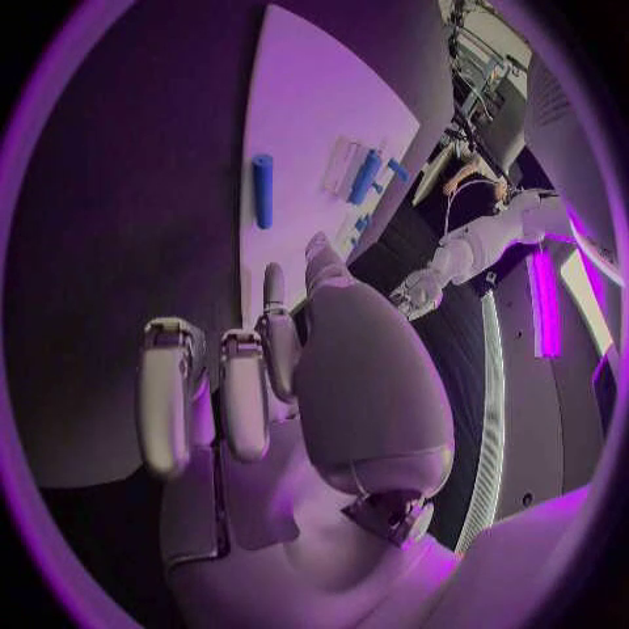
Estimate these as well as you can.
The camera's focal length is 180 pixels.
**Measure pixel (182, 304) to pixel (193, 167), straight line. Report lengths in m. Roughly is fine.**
0.10 m

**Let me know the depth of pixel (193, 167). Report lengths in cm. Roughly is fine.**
8 cm

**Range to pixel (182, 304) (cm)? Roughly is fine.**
14 cm

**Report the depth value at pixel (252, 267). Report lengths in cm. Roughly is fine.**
18 cm

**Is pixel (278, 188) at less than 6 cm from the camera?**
no

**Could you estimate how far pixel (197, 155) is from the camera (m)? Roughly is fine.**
0.07 m

